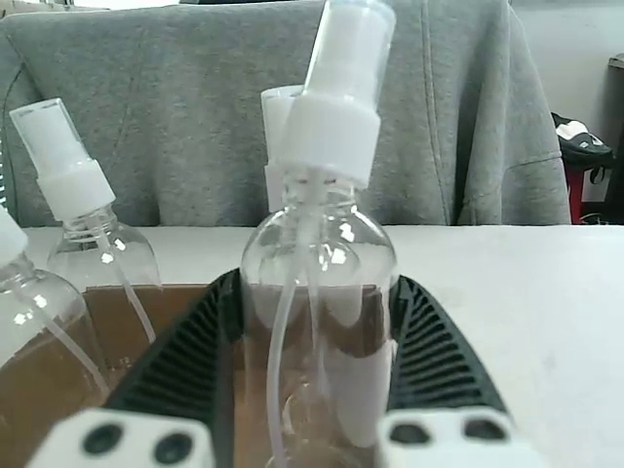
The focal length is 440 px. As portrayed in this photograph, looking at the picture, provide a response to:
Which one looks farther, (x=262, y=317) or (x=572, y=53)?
(x=572, y=53)

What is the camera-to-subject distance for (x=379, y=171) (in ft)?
1.298

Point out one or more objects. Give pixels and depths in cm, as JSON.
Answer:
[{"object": "capped bottle", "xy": [317, 264], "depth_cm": 11.6}]

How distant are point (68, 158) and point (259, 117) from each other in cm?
22.5

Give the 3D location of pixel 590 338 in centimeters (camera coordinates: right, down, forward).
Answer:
(17.4, 6.7, 28.3)

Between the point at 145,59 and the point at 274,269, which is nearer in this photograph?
the point at 274,269

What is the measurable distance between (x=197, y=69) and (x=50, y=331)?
0.884ft

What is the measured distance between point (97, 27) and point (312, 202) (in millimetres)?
350

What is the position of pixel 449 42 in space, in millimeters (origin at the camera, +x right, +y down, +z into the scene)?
(103, -152, 350)

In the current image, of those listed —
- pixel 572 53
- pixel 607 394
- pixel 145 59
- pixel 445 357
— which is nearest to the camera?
pixel 445 357

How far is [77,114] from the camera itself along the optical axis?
399mm

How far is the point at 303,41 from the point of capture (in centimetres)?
34.5

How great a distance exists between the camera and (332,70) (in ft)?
0.348

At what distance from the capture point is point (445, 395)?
86 millimetres

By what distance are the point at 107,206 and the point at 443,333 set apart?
13.8cm

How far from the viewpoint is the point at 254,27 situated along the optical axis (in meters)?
0.345

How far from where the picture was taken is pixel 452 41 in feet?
1.149

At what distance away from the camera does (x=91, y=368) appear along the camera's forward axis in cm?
17.5
